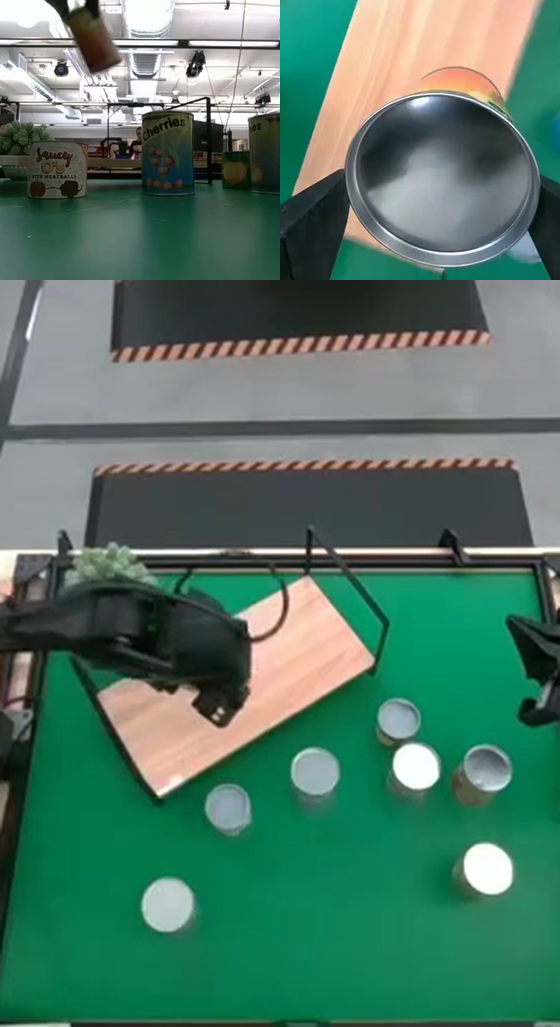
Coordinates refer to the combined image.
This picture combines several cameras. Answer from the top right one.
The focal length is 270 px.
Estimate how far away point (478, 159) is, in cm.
9.1
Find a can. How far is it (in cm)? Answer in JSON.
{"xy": [443, 178], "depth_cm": 9.5}
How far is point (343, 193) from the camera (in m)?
0.094
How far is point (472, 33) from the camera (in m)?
0.300
